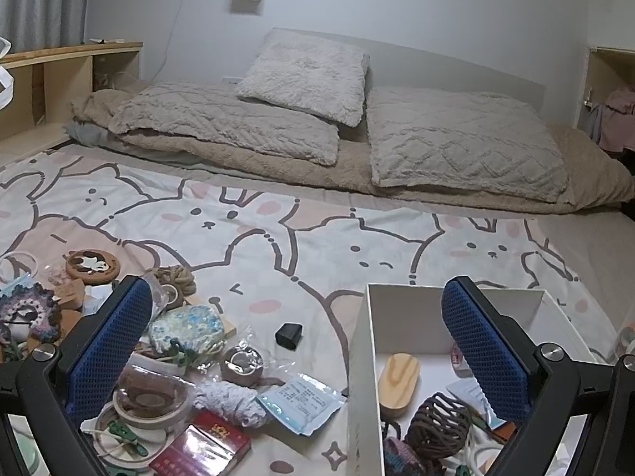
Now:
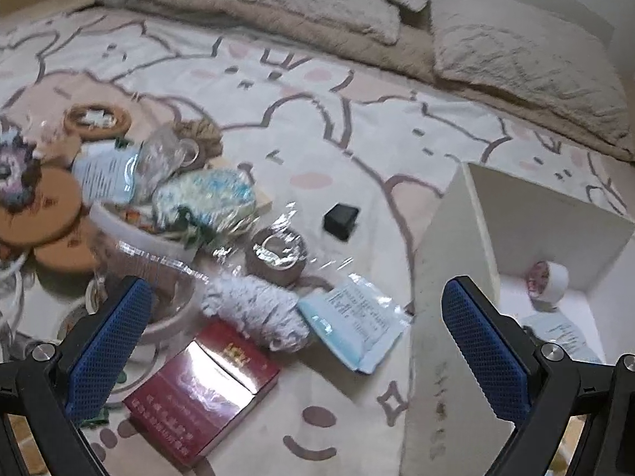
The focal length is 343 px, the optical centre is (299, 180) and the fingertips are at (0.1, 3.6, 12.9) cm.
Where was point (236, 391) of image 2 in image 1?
[222, 453]
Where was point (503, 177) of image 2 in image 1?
[404, 289]
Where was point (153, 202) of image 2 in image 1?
[149, 334]
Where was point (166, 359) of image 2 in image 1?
[174, 437]
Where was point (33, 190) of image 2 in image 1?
[59, 328]
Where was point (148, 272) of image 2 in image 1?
[156, 384]
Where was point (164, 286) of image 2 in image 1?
[167, 392]
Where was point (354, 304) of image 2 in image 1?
[298, 393]
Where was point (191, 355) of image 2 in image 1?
[190, 434]
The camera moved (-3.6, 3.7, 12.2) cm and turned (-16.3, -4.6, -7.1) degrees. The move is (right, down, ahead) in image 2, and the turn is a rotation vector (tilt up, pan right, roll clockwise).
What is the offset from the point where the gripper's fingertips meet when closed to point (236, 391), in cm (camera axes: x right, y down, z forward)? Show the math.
In image 1: (222, 453)
Lens distortion: too large to triangulate
Depth by eye ~ 17.3 cm
Right of the camera ~ -3.7 cm
Down from the camera ~ 12.5 cm
From the fingertips = (right, down, depth) - fingertips = (-3.7, 12.5, 17.3) - (0.1, 3.6, 12.9) = (-3.8, 8.9, 4.4) cm
If I closed now, would that point be between the fingertips? no
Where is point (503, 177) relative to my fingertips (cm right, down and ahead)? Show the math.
In image 1: (404, 289)
Lens distortion: too large to triangulate
Depth by eye ~ 25.7 cm
Right of the camera ~ 17.5 cm
Down from the camera ~ -0.3 cm
From the fingertips = (right, down, depth) - fingertips = (17.5, -0.3, 25.7) - (0.1, 3.6, 12.9) = (17.4, -3.9, 12.8) cm
If I closed now, would that point be between the fingertips? no
